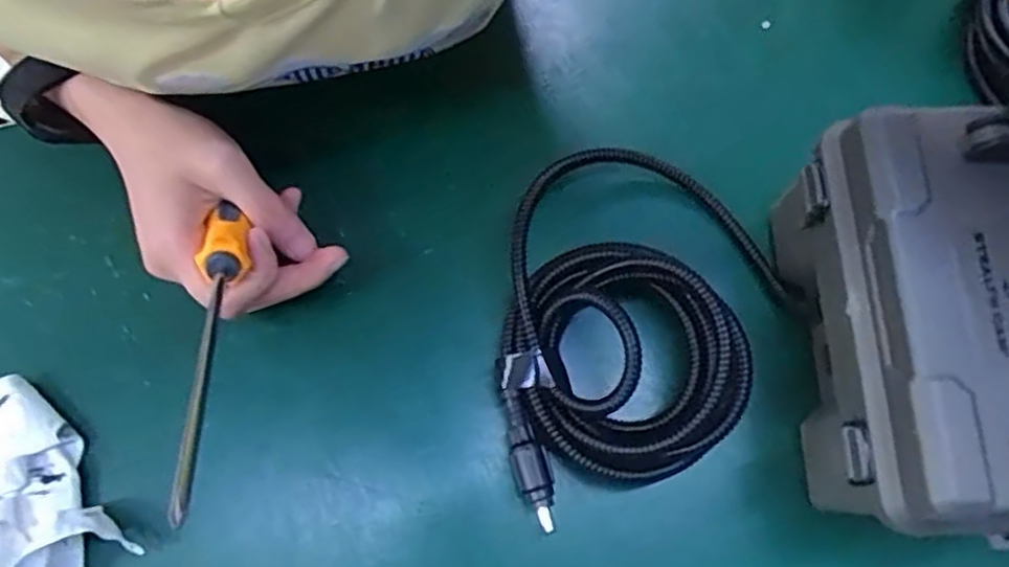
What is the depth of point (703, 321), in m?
0.335
